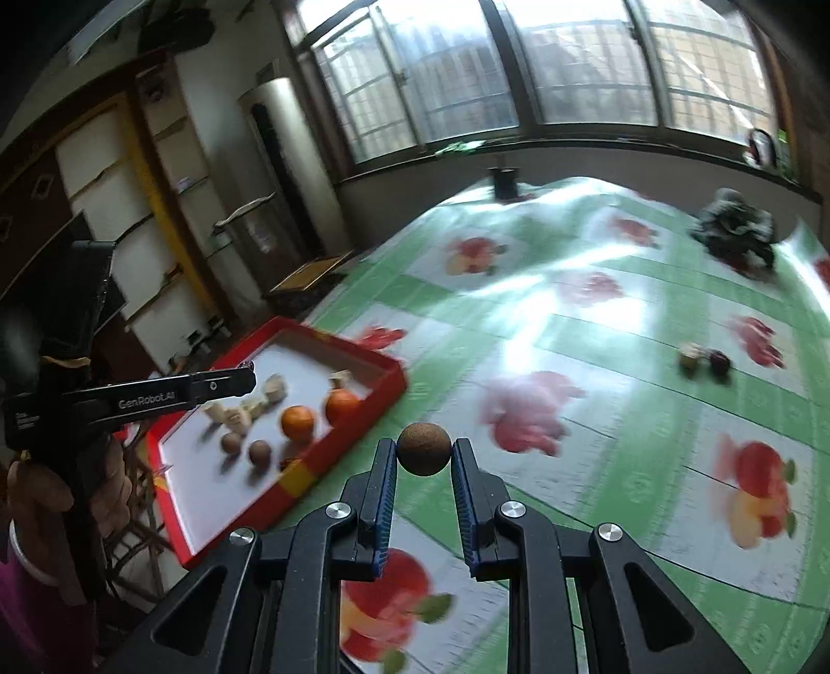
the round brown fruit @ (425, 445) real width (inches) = 0.8
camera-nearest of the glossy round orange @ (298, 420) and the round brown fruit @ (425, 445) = round brown fruit
